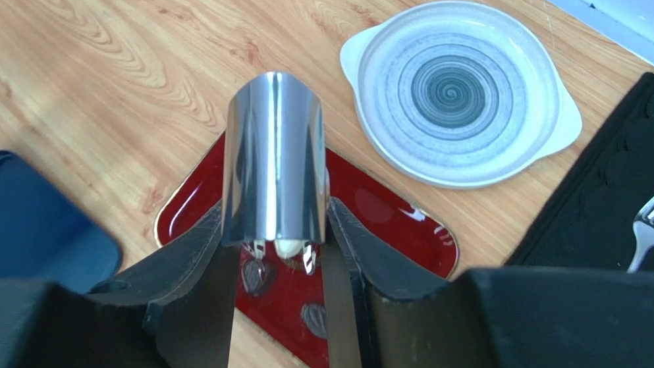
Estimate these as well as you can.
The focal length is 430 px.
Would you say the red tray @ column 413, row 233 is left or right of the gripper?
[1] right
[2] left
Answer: 1
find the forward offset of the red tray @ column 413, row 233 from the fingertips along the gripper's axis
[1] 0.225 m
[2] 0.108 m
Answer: 2
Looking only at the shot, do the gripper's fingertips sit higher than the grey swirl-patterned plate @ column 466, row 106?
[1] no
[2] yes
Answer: 1
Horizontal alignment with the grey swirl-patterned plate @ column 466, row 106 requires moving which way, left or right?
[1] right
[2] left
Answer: 1
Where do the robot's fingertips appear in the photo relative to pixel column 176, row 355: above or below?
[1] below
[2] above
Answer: 2
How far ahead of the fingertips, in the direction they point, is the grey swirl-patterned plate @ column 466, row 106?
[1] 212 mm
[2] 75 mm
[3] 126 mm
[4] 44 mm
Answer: 1
